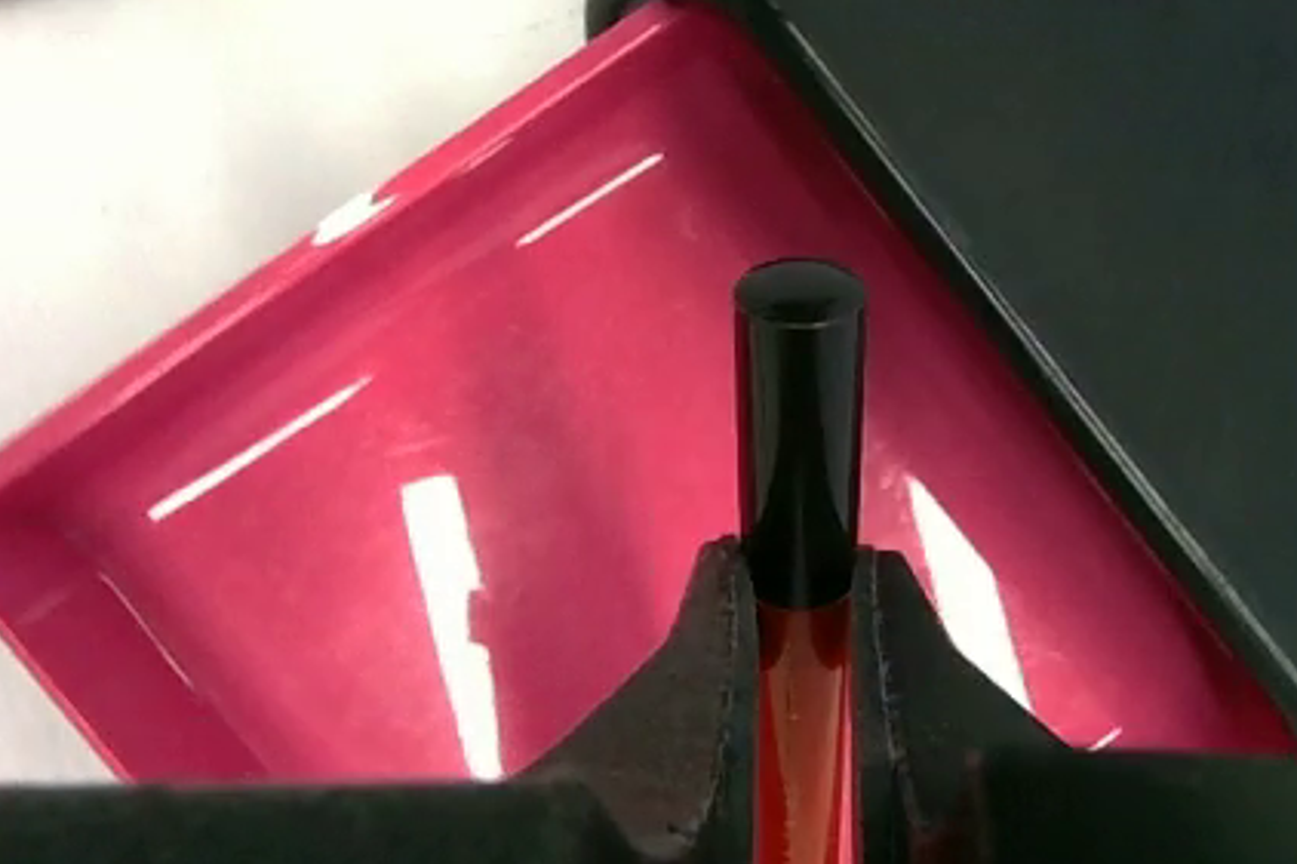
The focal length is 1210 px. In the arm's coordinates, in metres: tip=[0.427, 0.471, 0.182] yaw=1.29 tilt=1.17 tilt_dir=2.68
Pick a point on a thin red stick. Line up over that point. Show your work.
Thin red stick: pixel (800, 441)
Going straight down, the gripper lands at: (521, 668)
Offset right in the picture ≈ -0.013 m (measured in the arm's xy plane; from this camera angle, the point appears right of the landing spot)
Offset up in the picture ≈ 0.009 m
Picture right, in the arm's axes = (cos(yaw), sin(yaw)) = (cos(1.29), sin(1.29)) = (0.277, 0.961)
Picture up, in the arm's axes = (-sin(yaw), cos(yaw)) = (-0.961, 0.277)
Move = offset right × picture right + offset up × picture up = -0.013 × (0.277, 0.961) + 0.009 × (-0.961, 0.277) = (-0.012, -0.010) m
Target = tip + move = (0.427, 0.471) + (-0.012, -0.010) = (0.415, 0.461) m
Distance to move = √((-0.012)² + (-0.010)²) = 0.016 m
Lined up to begin with (within 0.02 m)? 0.016 < 0.02, so yes
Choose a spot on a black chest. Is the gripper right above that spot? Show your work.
Black chest: pixel (1264, 103)
Going straight down, the gripper lands at: (521, 668)
Offset right in the picture ≈ 0.088 m
Offset up in the picture ≈ 0.086 m
Picture right, in the arm's axes = (cos(yaw), sin(yaw)) = (cos(1.29), sin(1.29)) = (0.277, 0.961)
Picture up, in the arm's axes = (-sin(yaw), cos(yaw)) = (-0.961, 0.277)
Move = offset right × picture right + offset up × picture up = 0.088 × (0.277, 0.961) + 0.086 × (-0.961, 0.277) = (-0.058, 0.108) m
Target = tip + move = (0.427, 0.471) + (-0.058, 0.108) = (0.369, 0.579) m
Distance to move = √((-0.058)² + 0.108²) = 0.123 m
Lined up (within 0.02 m)? 0.123 ≥ 0.02, so no
